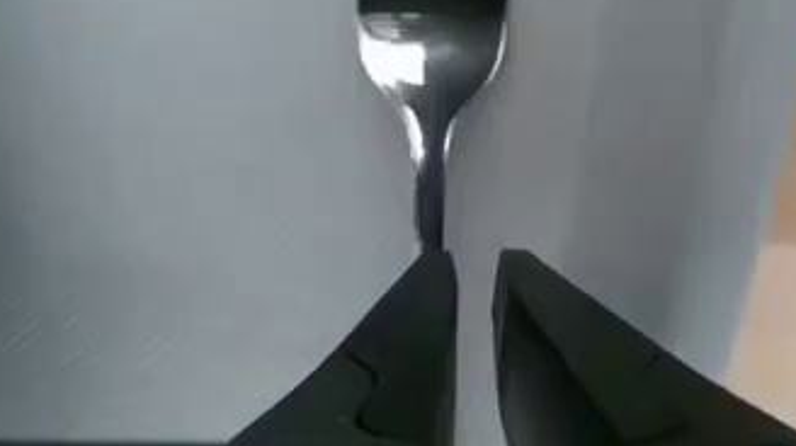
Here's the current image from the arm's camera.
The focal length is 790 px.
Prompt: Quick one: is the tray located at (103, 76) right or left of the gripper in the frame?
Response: left

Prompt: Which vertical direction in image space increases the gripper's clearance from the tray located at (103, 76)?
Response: down

